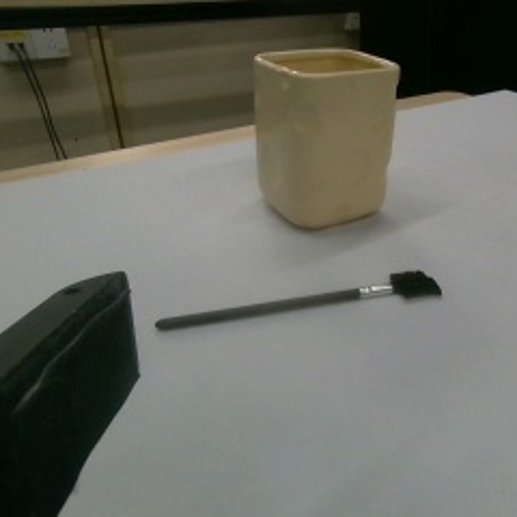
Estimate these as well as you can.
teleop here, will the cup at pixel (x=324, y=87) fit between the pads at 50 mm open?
No
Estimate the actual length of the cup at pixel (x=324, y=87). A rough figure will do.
134 mm
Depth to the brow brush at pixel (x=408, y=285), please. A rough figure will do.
281 mm
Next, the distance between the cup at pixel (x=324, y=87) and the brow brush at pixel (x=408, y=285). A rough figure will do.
128 mm
